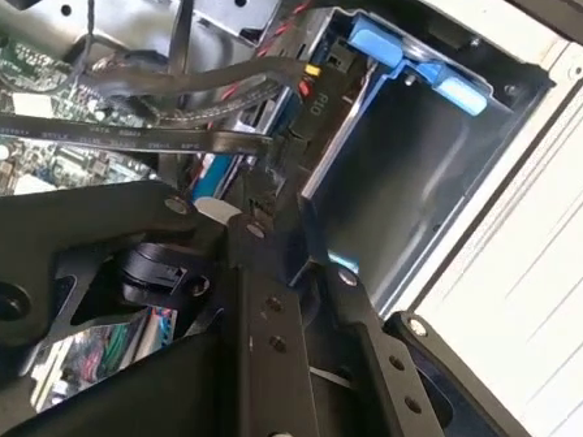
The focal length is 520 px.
closer one (the spot at pixel 324,377, the spot at pixel 333,282): the spot at pixel 324,377
distance camera to the dark grey cage @ 413,167: 22.9cm
the spot at pixel 249,341 camera distance: 8.0cm
3D distance between the spot at pixel 324,377 and the dark grey cage @ 413,167: 15.4cm
depth to the spot at pixel 394,277: 19.9cm
depth at the spot at pixel 112,103: 29.1cm
depth reading for the spot at pixel 469,310: 38.6cm
distance from camera to the spot at pixel 74,243: 8.3cm
